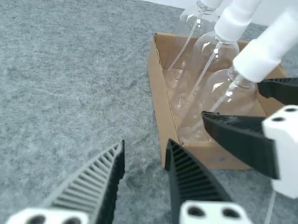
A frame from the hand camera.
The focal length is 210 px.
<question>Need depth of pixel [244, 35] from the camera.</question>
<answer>Approx. 0.399 m</answer>
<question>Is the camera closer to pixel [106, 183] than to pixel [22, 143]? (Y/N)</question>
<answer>Y</answer>
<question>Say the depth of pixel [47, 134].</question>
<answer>Approx. 0.204 m</answer>
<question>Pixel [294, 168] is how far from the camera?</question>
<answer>Approx. 0.094 m</answer>
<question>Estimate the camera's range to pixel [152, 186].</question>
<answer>Approx. 0.193 m</answer>
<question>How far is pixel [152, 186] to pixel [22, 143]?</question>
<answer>Approx. 0.126 m</answer>
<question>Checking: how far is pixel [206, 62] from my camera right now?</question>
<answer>Approx. 0.187 m</answer>
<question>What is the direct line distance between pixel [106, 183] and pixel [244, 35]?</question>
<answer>Approx. 0.408 m</answer>
